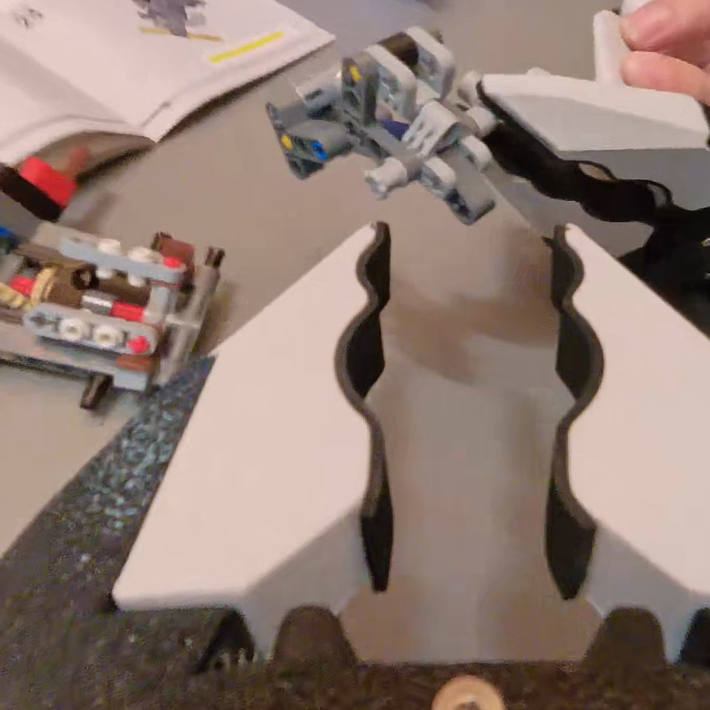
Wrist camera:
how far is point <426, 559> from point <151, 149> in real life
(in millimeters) I get 182mm.
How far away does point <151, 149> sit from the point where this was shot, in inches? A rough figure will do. Maybe 10in.
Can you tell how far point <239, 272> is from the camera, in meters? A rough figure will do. Its depth is about 0.23m.
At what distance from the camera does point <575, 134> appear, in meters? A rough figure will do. Estimated at 0.14m.
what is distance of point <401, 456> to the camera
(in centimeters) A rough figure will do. I'd estimate 20cm.
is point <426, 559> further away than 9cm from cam yes
